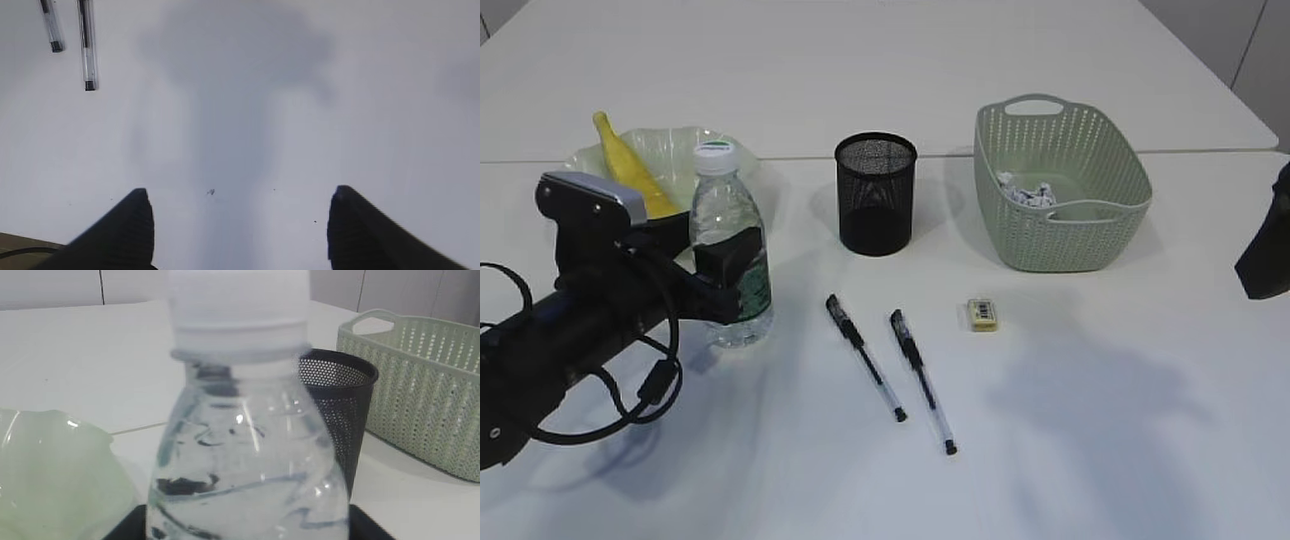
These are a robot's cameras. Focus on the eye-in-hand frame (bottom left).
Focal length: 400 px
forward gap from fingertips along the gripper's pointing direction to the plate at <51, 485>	14 cm
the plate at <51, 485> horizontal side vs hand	left
